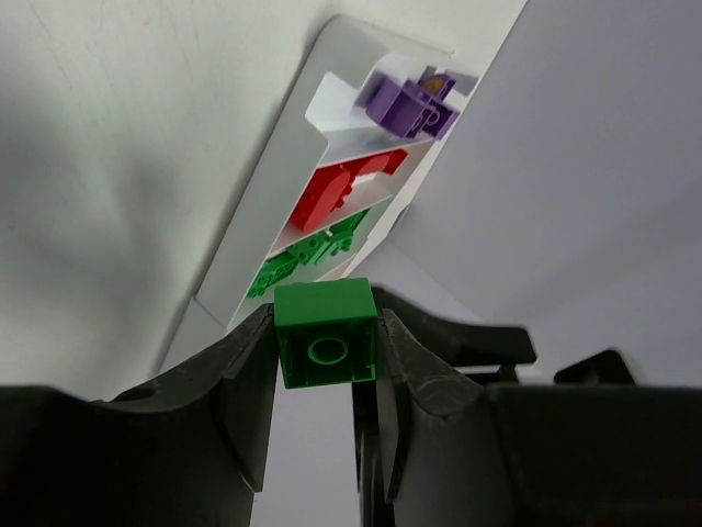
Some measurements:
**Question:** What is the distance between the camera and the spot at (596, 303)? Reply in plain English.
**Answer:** Relative to the camera, the spot at (596, 303) sits at a depth of 0.766 m.

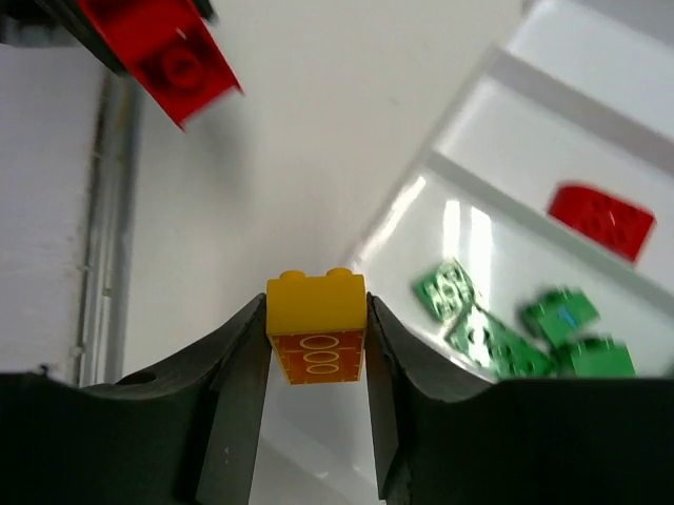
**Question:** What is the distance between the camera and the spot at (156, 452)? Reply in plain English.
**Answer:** Relative to the camera, the spot at (156, 452) sits at a depth of 0.056 m.

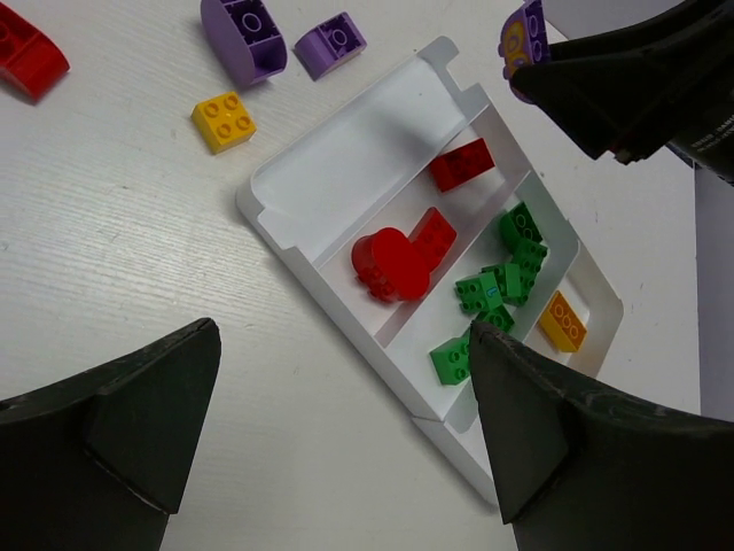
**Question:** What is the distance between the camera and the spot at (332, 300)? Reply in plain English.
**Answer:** Relative to the camera, the spot at (332, 300) sits at a depth of 0.331 m.

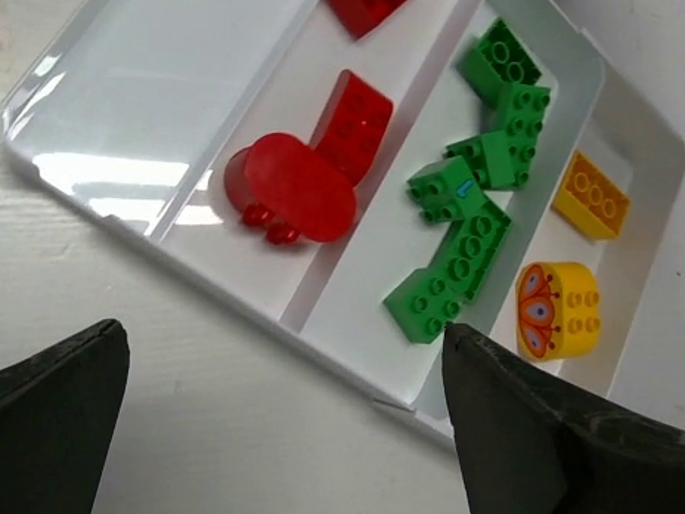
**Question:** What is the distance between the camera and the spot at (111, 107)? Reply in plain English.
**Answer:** Relative to the camera, the spot at (111, 107) sits at a depth of 0.269 m.

